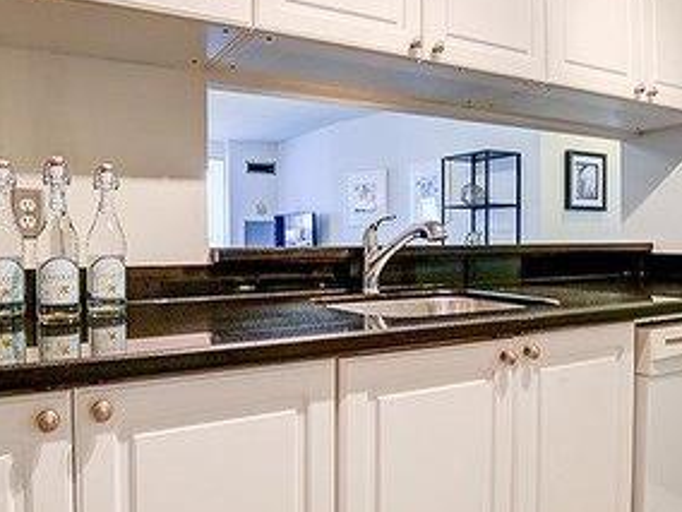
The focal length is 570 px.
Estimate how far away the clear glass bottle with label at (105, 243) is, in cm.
110.9
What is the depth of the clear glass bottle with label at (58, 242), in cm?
102.2
